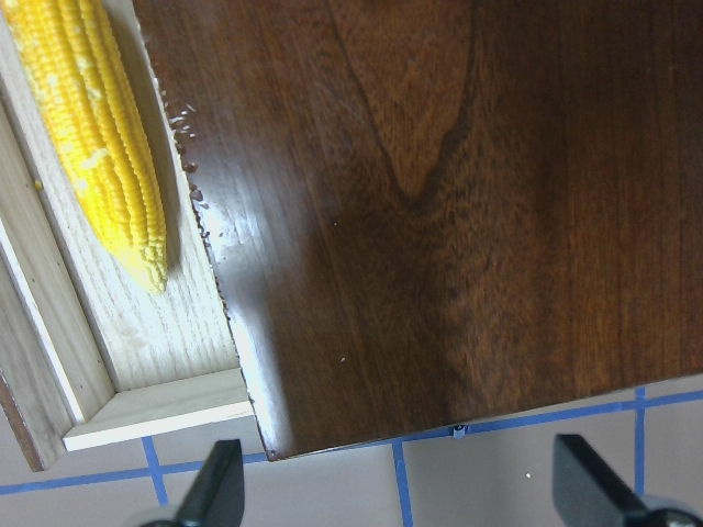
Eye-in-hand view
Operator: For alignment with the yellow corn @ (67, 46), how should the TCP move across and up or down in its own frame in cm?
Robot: left by 15.7, up by 15.6
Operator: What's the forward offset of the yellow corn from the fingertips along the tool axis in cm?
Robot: 11.1
